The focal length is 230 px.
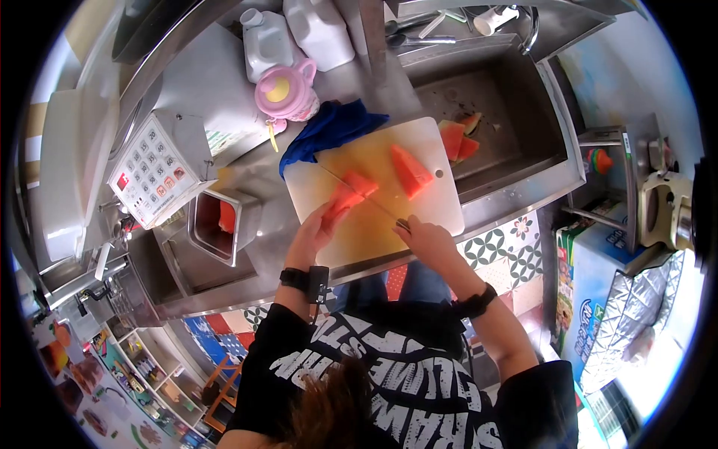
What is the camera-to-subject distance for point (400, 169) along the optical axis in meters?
0.486

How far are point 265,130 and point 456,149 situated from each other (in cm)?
60.4

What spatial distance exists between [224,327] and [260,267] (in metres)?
2.027

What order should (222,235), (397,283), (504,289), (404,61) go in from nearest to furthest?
(404,61), (222,235), (397,283), (504,289)

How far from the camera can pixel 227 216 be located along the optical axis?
1.662 feet

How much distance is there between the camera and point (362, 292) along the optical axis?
1.999ft

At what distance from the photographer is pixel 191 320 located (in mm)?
2091

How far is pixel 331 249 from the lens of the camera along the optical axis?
23.38 inches

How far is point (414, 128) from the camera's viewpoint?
477 millimetres

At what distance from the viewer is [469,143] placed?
70.5 centimetres

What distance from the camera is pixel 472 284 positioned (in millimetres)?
331

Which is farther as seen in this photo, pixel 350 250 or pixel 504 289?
pixel 504 289

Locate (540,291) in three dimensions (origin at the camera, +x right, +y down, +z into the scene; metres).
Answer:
(1.522, 0.642, 1.441)

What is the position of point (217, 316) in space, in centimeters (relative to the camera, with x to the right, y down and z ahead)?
(-155.8, 108.3, 193.7)

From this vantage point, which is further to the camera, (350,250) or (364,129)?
(350,250)

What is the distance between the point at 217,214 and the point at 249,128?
0.277 m

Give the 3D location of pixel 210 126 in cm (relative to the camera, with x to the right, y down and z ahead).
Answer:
(-25.7, -15.1, 30.4)

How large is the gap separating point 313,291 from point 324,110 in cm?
38.6

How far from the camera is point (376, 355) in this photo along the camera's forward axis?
30.3cm

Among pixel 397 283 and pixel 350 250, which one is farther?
pixel 397 283

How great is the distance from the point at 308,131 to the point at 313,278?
1.049 ft

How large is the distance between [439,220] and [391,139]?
0.729ft

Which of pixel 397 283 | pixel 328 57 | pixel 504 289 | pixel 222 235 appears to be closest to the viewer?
pixel 328 57
